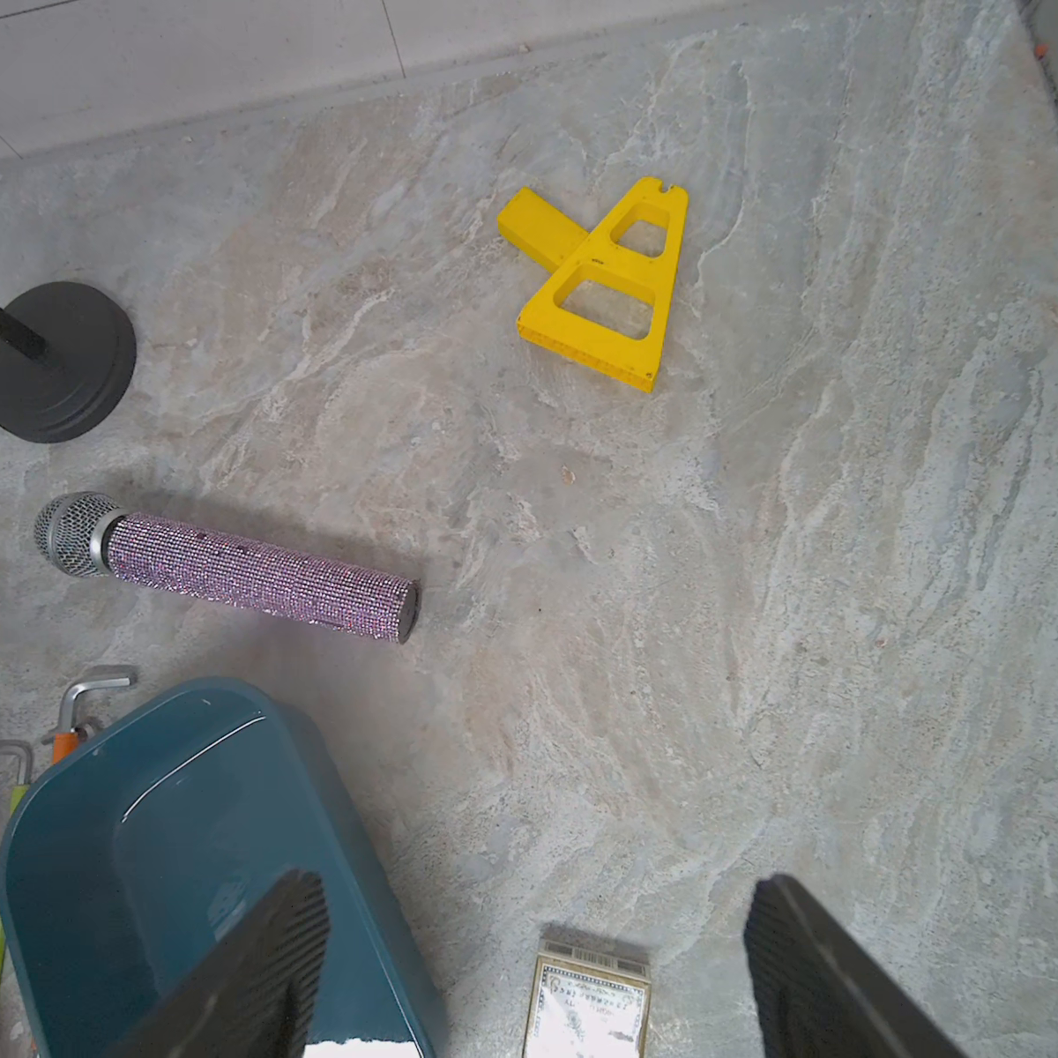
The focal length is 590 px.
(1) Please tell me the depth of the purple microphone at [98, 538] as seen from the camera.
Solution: From the lens, the purple microphone at [98, 538] is about 39.1 centimeters away.
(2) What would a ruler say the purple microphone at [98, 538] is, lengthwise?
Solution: Measured along its longest side, the purple microphone at [98, 538] is about 26.4 centimeters.
